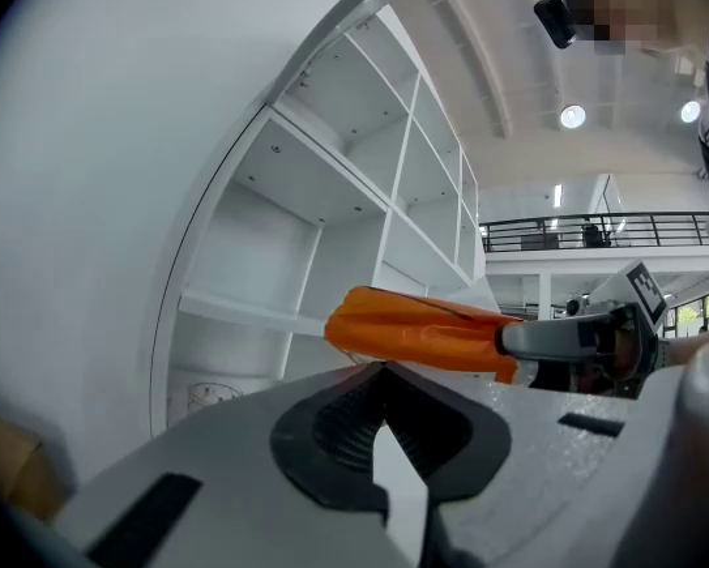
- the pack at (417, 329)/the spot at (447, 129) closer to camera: The pack at (417, 329)
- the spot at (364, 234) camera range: 0.394 m
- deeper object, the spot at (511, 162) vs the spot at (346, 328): The spot at (511, 162)
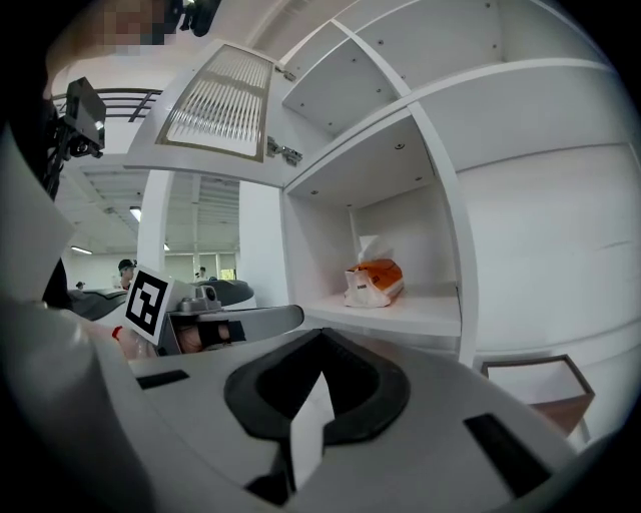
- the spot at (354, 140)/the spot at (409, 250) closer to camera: The spot at (354, 140)
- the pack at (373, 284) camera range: 0.213 m
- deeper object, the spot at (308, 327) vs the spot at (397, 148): The spot at (308, 327)
